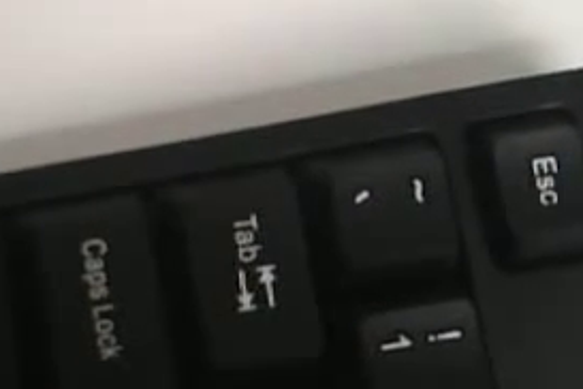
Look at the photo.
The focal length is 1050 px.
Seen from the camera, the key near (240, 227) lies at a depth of 13.2 centimeters.
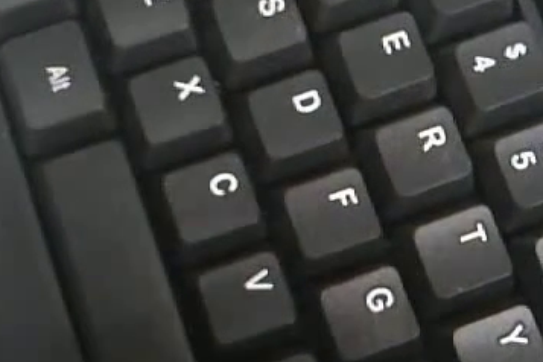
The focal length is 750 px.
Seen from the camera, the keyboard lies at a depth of 13.3 centimeters.
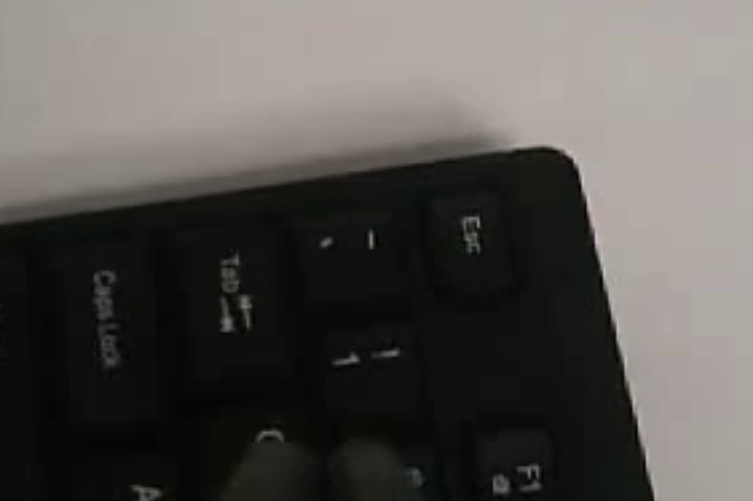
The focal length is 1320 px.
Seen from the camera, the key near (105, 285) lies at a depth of 20.2 centimeters.
